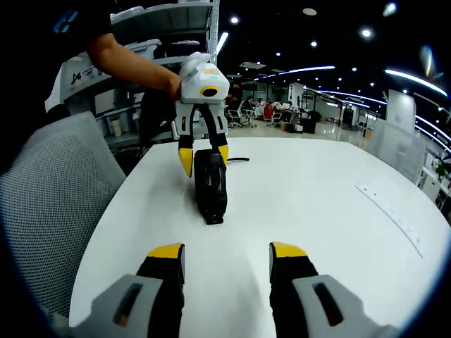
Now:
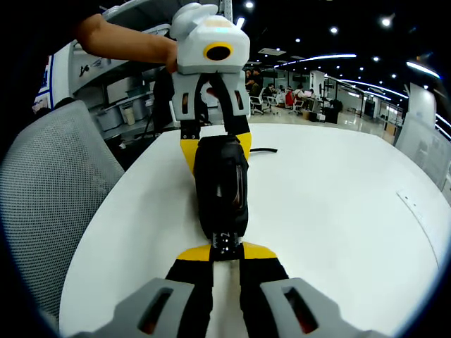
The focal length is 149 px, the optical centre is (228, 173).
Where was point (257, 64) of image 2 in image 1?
[237, 77]
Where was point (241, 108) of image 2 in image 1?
[221, 128]
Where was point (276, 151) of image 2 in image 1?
[249, 159]
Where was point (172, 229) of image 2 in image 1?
[175, 213]
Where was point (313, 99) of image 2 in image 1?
[291, 111]
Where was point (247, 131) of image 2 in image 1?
[225, 144]
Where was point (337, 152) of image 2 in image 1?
[303, 158]
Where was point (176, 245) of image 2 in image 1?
[179, 222]
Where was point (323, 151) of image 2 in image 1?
[290, 158]
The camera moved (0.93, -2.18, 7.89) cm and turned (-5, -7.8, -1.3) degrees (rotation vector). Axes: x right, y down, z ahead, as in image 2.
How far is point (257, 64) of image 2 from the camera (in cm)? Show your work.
In image 1: (237, 77)
Lens distortion: too large to triangulate
Depth: about 462.2 cm
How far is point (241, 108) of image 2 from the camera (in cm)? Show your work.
In image 1: (221, 128)
Lens distortion: too large to triangulate
Depth: about 16.8 cm
